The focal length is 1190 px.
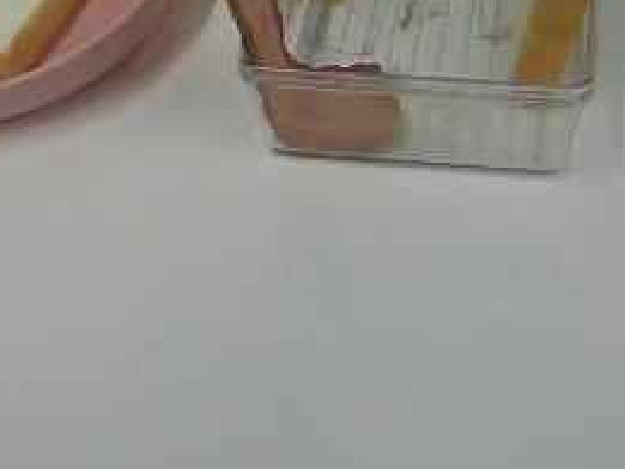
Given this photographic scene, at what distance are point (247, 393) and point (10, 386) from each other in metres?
0.084

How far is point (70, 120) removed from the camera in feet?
1.655

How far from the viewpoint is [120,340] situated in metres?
0.429

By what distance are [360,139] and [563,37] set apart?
8.7 centimetres

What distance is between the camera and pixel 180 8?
54.8 centimetres

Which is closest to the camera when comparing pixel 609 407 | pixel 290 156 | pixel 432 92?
pixel 609 407

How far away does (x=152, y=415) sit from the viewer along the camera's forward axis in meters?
0.408

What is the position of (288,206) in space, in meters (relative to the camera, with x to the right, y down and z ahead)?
(-0.009, -0.011, 0.465)

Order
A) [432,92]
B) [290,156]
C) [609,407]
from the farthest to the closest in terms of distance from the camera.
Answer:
[290,156], [432,92], [609,407]

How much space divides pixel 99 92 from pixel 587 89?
20.9cm

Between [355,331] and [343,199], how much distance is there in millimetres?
63

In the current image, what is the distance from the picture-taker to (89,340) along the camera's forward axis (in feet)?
1.411

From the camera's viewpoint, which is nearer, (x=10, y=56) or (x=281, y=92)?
(x=281, y=92)

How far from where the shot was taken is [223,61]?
1.713 feet

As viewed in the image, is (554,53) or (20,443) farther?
(554,53)

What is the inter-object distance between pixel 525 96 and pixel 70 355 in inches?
7.40

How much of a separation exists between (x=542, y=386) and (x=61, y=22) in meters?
0.270

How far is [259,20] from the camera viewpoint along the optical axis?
0.445 m

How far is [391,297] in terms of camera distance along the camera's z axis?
0.433 meters

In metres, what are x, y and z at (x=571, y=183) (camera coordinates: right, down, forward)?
(0.100, -0.020, 0.463)

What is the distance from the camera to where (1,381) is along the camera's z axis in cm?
42.1

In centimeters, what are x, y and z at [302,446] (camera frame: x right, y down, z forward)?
(-0.3, 7.0, 39.6)
